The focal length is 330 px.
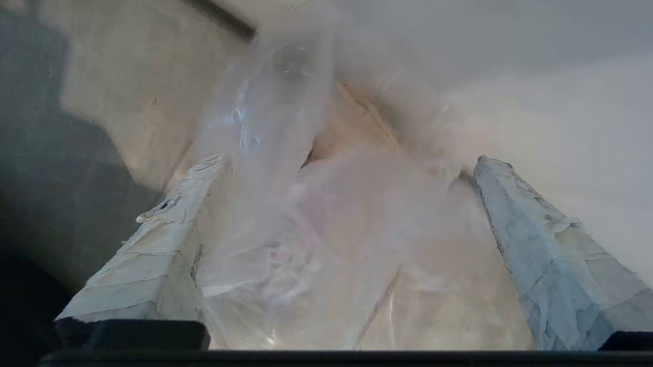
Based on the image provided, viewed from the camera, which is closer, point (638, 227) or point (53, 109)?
point (638, 227)

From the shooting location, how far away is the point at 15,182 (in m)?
0.436

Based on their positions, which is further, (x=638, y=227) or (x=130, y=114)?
(x=130, y=114)

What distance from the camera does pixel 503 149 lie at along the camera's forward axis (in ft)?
1.157

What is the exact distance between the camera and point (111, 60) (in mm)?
445

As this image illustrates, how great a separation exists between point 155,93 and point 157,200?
0.152 metres

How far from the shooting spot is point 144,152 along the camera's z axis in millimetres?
470

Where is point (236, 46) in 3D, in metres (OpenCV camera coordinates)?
(-0.133, -0.201, 0.480)

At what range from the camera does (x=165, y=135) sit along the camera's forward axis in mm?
474

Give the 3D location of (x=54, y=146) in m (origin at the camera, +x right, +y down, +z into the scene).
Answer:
(-0.371, -0.051, 0.443)

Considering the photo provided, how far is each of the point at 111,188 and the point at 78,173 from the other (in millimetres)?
46

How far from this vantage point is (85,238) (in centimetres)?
46.6

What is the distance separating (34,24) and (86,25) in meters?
0.058

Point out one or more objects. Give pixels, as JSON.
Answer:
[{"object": "trash bag", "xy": [316, 224]}]

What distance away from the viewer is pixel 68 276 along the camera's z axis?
0.466 meters

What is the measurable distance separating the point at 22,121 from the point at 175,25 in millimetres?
237

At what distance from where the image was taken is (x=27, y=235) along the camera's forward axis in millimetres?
448
